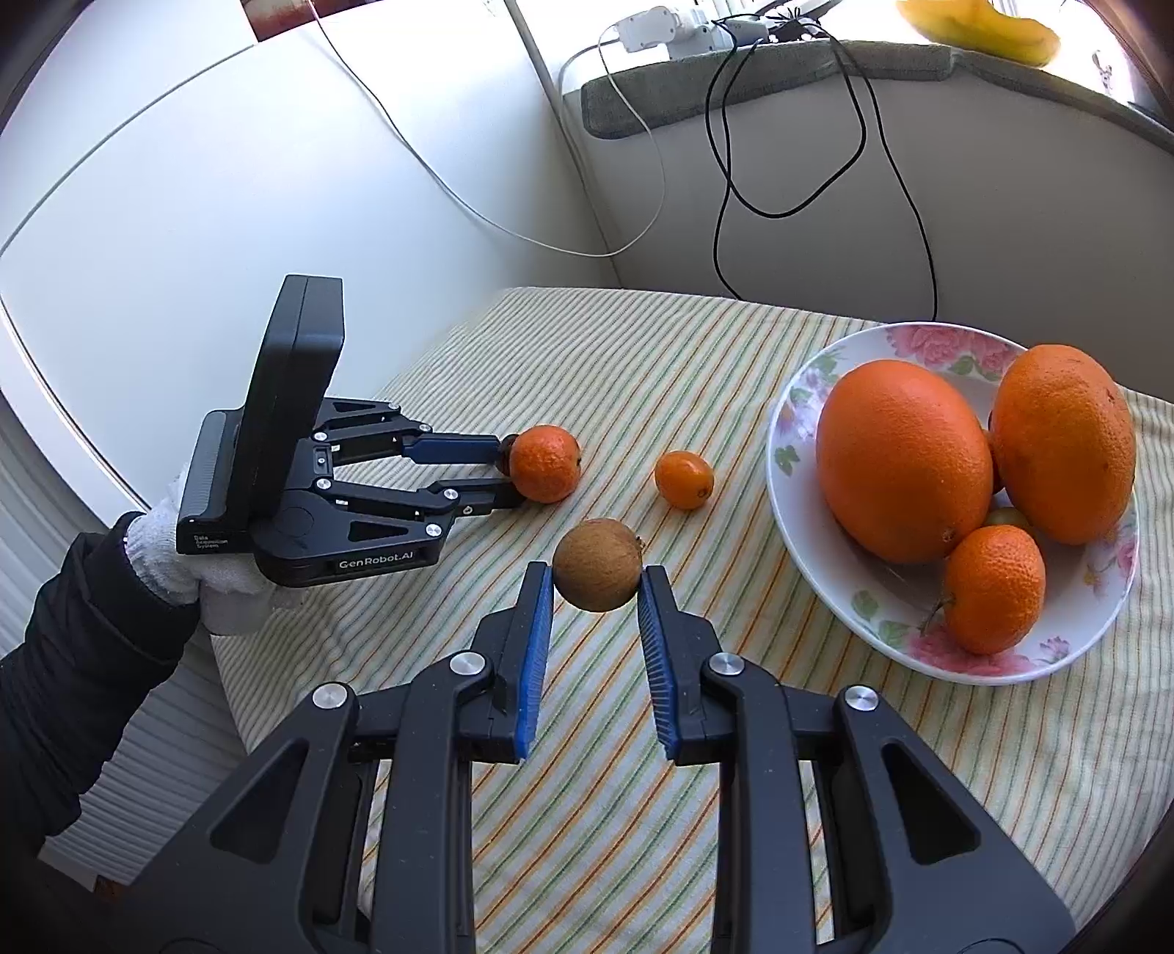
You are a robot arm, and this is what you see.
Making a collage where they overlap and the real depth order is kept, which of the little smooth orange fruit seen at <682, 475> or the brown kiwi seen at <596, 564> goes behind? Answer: the little smooth orange fruit
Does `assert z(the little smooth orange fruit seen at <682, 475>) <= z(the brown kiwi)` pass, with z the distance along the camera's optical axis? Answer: no
